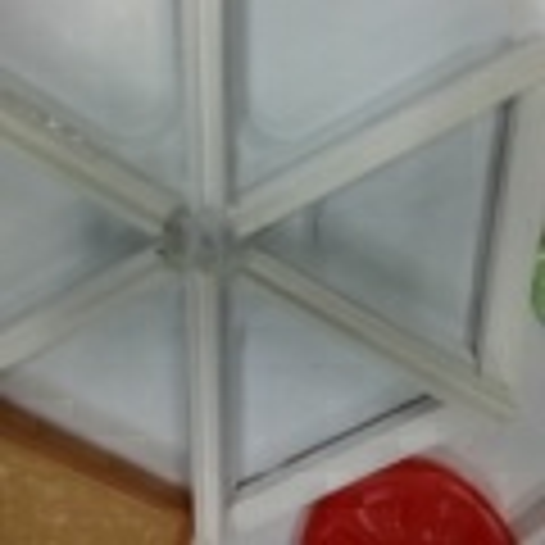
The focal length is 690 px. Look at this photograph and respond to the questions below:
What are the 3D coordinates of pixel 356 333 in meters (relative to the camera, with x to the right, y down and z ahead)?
(0.015, 0.010, 0.172)

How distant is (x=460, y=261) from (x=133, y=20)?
4.00 inches

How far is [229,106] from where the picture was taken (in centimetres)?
16.6

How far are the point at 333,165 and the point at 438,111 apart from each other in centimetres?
2.6

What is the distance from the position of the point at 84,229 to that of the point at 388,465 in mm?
109

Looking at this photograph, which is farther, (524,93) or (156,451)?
(156,451)

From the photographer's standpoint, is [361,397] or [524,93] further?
[361,397]

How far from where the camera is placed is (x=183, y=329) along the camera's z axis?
0.192 meters

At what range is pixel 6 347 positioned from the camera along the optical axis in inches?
6.88

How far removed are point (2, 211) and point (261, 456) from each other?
0.328 feet

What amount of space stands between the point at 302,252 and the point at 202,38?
57 millimetres

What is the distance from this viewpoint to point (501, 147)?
17.6cm

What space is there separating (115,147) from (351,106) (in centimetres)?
5.9

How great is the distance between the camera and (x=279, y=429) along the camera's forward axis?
205 mm

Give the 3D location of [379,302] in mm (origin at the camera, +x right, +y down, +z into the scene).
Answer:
(23, 2, 187)

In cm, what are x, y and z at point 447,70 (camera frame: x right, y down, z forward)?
(3.7, -5.4, 16.8)

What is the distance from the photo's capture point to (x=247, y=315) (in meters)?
0.190

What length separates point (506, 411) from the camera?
17.9 cm

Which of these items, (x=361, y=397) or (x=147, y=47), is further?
(x=361, y=397)

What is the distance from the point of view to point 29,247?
0.179 metres

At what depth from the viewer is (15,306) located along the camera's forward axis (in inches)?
7.21
